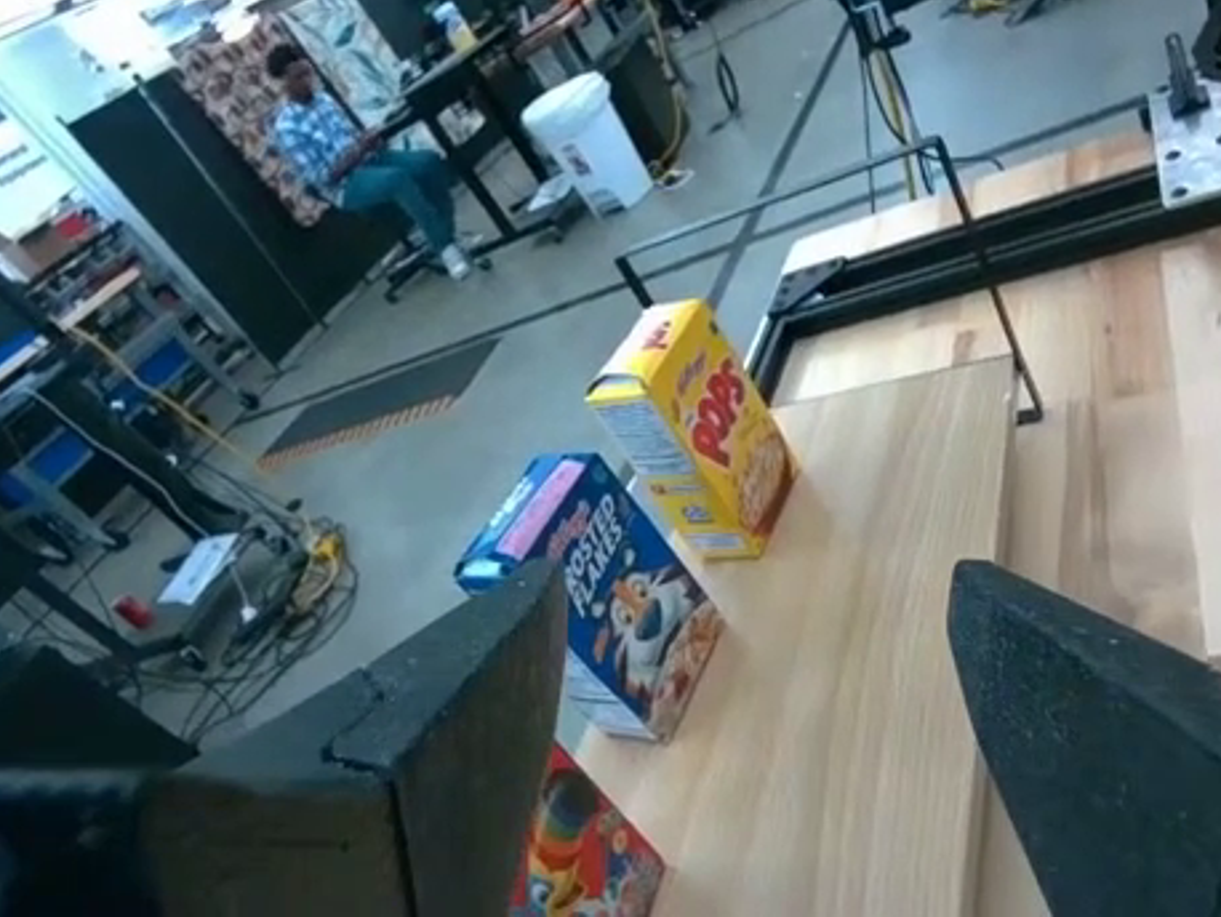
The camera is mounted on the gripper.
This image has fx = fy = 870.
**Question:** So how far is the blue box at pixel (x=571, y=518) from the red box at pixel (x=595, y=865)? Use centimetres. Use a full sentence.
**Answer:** Measured in 3D, the distance from the blue box at pixel (x=571, y=518) to the red box at pixel (x=595, y=865) is 13.4 cm.

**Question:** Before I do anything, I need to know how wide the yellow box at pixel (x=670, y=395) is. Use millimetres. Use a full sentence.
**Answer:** The width across the yellow box at pixel (x=670, y=395) works out to 81 mm.

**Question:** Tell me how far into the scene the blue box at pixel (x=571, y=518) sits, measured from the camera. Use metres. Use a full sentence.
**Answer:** The blue box at pixel (x=571, y=518) has a depth from the camera of 0.366 m.

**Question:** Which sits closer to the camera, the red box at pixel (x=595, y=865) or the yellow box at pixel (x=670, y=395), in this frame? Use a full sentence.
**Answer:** Of the red box at pixel (x=595, y=865) and the yellow box at pixel (x=670, y=395), the camera is closer to the red box.

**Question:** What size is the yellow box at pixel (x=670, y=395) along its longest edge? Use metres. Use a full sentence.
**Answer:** The estimate for the length of the yellow box at pixel (x=670, y=395) is 0.130 m.

